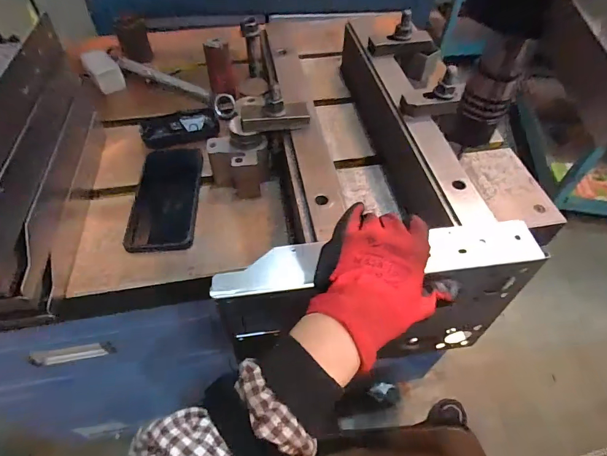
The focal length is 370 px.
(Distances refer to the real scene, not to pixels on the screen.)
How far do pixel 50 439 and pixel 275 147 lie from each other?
1460 mm

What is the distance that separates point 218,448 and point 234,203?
1.014ft

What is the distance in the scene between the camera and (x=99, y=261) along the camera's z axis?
436 mm

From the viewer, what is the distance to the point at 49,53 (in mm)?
416

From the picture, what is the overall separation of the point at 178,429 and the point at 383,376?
0.920m

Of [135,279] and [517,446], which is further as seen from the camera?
[517,446]

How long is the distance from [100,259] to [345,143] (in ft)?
1.203

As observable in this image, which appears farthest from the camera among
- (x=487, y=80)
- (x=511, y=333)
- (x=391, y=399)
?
(x=511, y=333)

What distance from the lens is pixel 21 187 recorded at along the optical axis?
0.351 meters

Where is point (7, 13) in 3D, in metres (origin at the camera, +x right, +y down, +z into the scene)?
(-0.566, -0.410, 0.710)

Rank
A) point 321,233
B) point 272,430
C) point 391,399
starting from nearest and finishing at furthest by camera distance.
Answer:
1. point 272,430
2. point 321,233
3. point 391,399

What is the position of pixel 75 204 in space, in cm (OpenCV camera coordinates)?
(-28.1, -2.9, 45.7)

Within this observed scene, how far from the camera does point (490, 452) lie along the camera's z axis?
3.544 feet

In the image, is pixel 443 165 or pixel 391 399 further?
pixel 391 399

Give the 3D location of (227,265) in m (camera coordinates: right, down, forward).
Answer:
(-0.091, 0.045, 0.442)

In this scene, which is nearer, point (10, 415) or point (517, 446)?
point (517, 446)

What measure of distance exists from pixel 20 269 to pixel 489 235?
436 millimetres

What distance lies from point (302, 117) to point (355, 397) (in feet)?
2.803

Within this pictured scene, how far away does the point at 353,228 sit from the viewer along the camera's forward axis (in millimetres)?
329

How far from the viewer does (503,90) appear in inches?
10.11

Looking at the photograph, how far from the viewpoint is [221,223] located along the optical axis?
0.464 meters

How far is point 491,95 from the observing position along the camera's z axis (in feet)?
0.851

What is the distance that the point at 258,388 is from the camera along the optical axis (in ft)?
0.781
